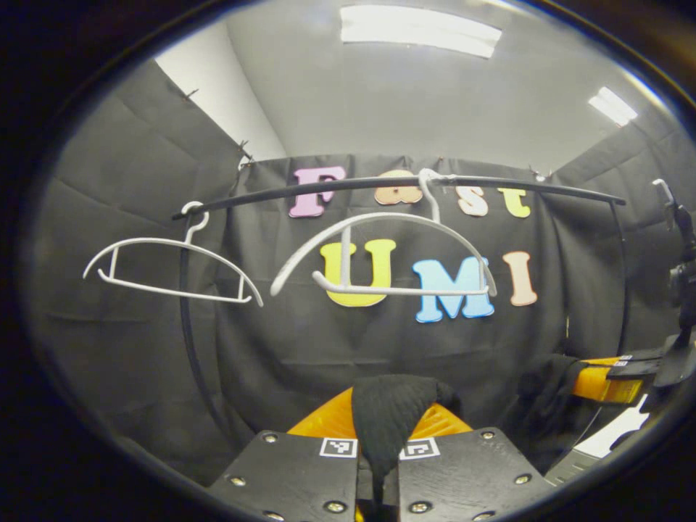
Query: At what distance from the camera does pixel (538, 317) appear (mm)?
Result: About 732 millimeters.
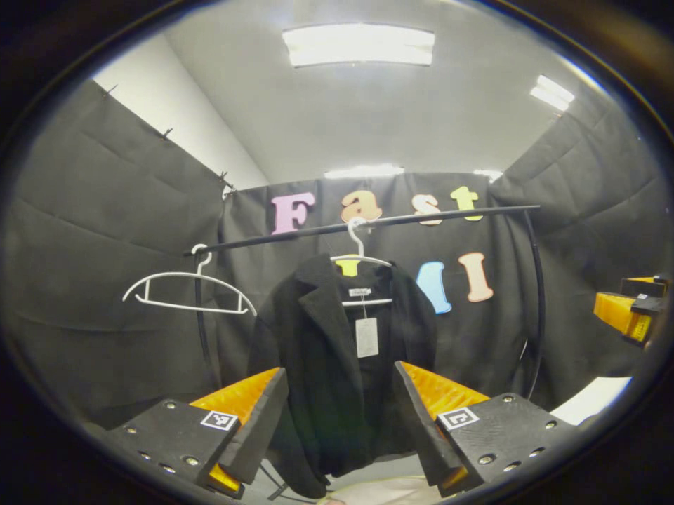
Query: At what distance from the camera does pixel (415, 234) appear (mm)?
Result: About 1156 millimeters.
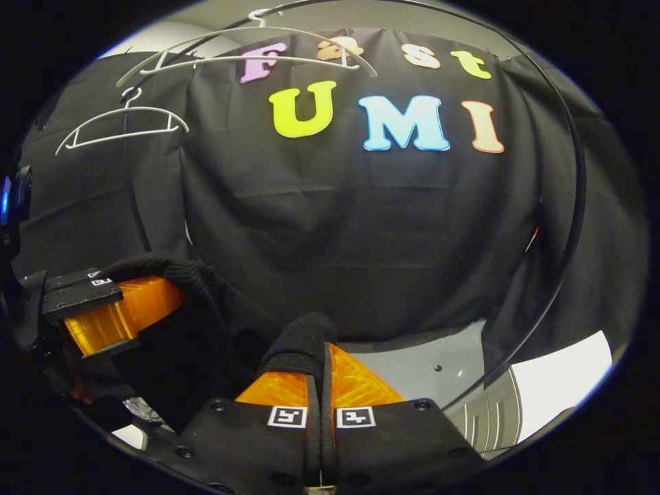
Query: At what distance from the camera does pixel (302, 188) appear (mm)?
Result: About 817 millimeters.
